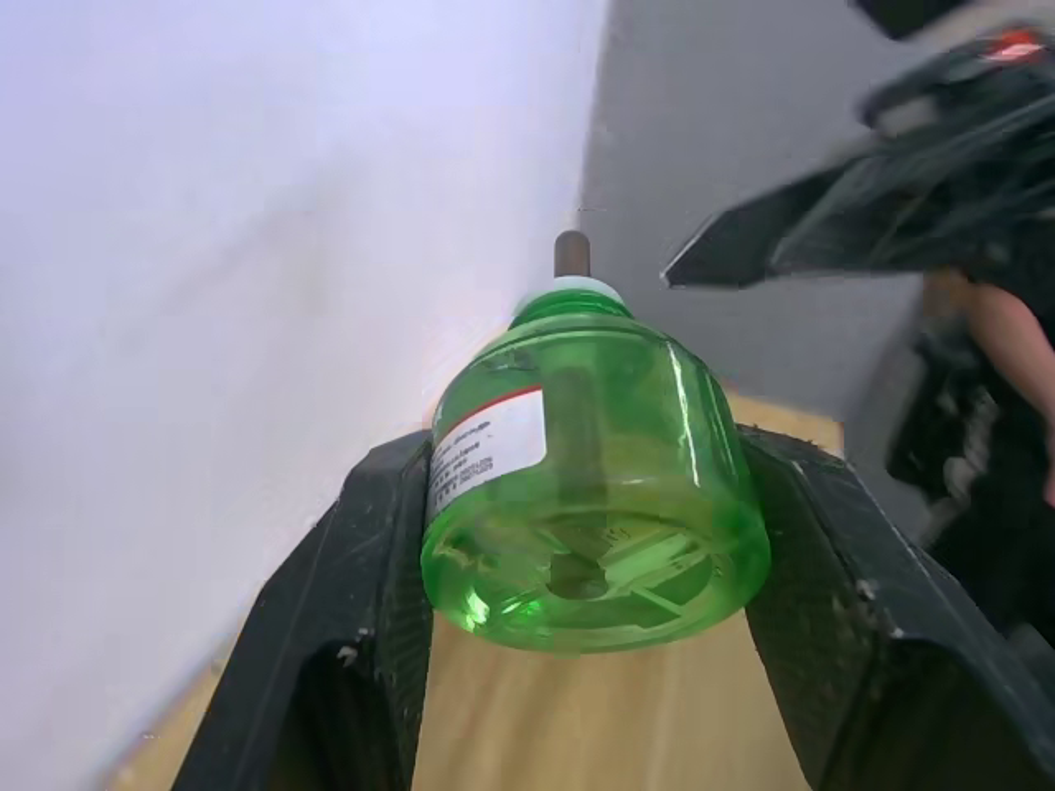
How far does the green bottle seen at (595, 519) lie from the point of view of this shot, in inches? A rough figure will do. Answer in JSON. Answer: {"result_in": 3}
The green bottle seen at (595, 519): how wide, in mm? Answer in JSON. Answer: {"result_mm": 40}
